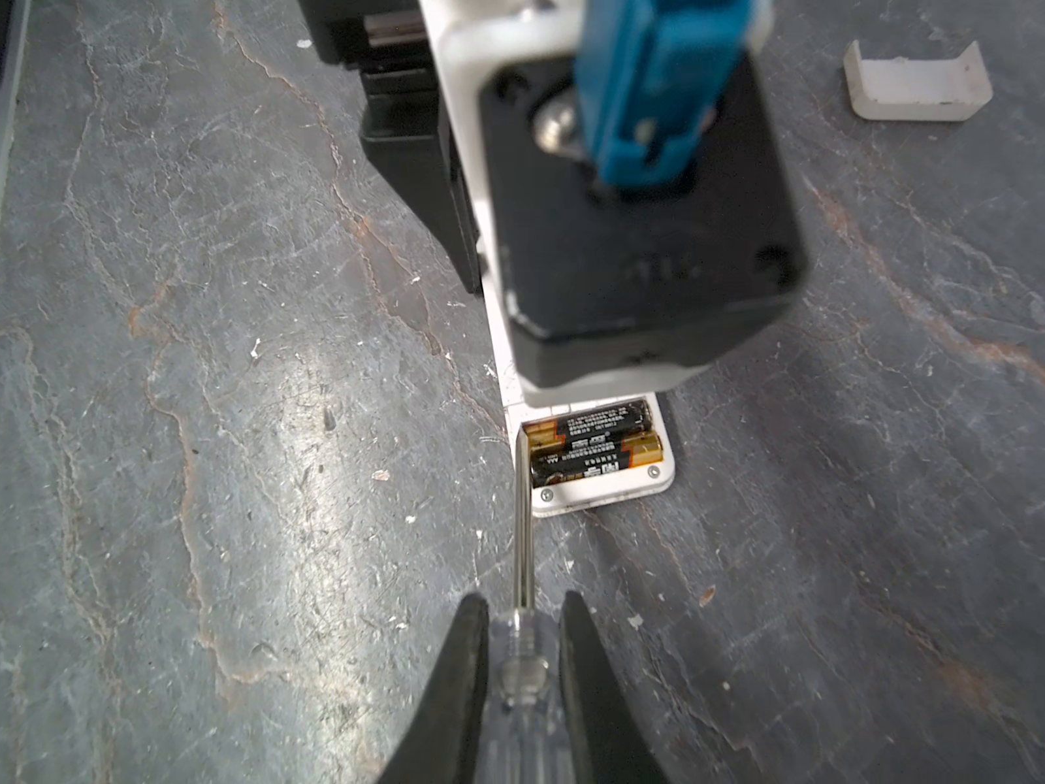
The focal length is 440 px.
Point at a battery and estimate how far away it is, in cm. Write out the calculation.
Location: (563, 434)
Edges: (529, 441), (649, 415)
Span in pixels = √((649 − 529)² + (441 − 415)²) = 123 px
Real span ≈ 4.3 cm
Distance from the camera = focal length × real span / span in pixels = 440 × 4.3 / 123 = 15.4 cm
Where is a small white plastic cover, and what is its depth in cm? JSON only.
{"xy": [937, 91], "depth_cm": 20.3}
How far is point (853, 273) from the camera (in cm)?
18.3
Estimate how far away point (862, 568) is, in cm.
14.9
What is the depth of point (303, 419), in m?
0.17
